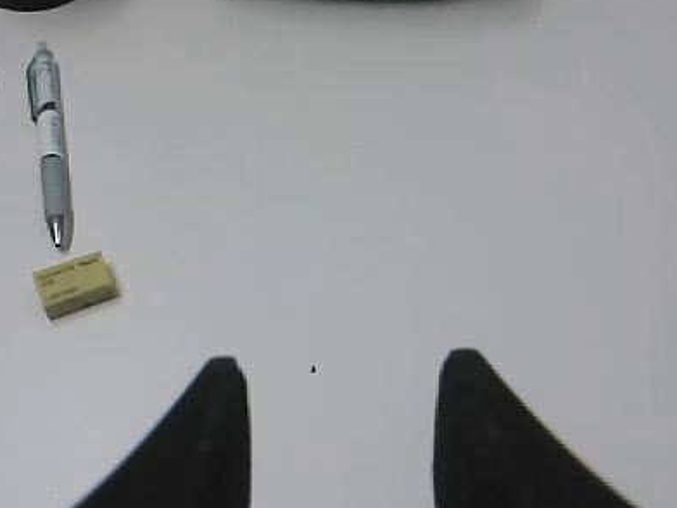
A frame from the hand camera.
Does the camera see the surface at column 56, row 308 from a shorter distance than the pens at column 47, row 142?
Yes.
